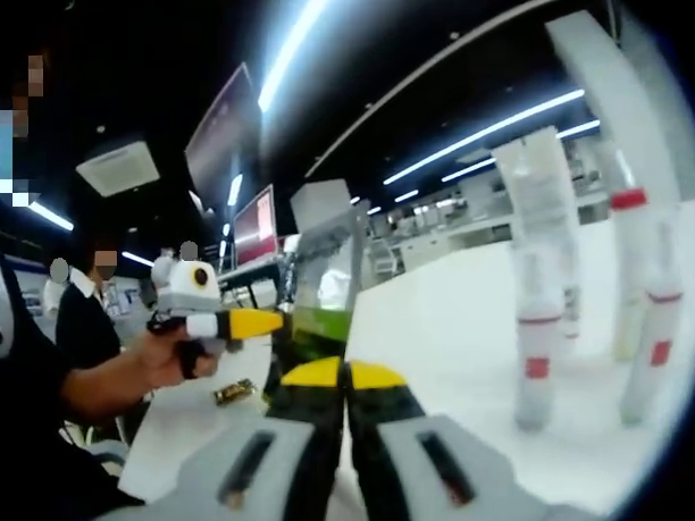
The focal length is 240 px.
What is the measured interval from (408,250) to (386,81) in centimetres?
225.5

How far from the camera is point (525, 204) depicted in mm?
134

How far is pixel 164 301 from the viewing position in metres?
0.212

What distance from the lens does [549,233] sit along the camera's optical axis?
0.120 m

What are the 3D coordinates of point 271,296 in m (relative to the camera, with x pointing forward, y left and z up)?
(2.014, 0.664, -0.321)

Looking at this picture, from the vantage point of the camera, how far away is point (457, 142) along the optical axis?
4051 mm

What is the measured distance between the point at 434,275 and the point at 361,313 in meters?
0.312

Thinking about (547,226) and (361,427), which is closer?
(361,427)

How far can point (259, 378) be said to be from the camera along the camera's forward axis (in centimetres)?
32.0

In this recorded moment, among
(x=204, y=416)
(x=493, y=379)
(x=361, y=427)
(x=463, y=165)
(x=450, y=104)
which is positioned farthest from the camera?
(x=463, y=165)

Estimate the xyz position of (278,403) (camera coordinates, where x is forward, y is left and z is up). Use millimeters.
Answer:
(77, 26, -55)

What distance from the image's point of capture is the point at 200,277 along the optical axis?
0.813 feet

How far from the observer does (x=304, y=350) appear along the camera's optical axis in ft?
0.546

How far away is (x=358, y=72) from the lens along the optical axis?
2.097 metres

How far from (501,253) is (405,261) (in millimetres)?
2493

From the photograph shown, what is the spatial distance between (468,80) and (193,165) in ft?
11.440

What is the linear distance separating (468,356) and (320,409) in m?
0.232

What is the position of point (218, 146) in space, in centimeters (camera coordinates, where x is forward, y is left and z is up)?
(76.3, 50.7, 44.6)

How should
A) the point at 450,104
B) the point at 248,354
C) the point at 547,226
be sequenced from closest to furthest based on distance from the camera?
the point at 547,226
the point at 248,354
the point at 450,104

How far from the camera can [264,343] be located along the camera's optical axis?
0.484 meters

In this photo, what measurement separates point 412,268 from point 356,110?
2.347 metres

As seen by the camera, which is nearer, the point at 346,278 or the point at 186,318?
the point at 346,278

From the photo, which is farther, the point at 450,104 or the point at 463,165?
the point at 463,165
